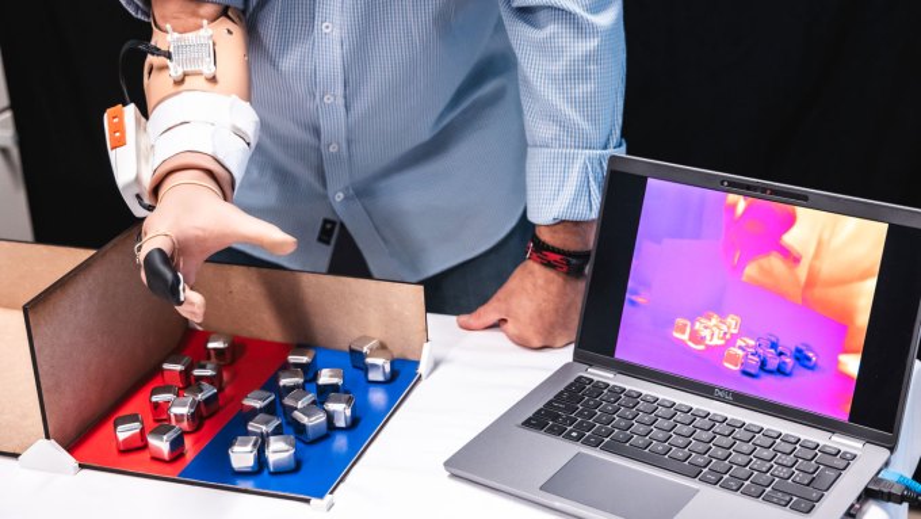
Q1. How about the shirt cuff at pixel column 566, row 183, does it exceed 0.07 m across? Answer yes or no.
A1. yes

Q2. Checking: how far is the shirt cuff at pixel column 566, row 183 from my camera right now?
A2. 1.63 m

Q3. Give me the range from the camera to the black cable at pixel column 142, row 49.
A3. 1.55 m

Q4. What's the z-distance of the red and black bracelet from the camera?
A4. 1.62 m

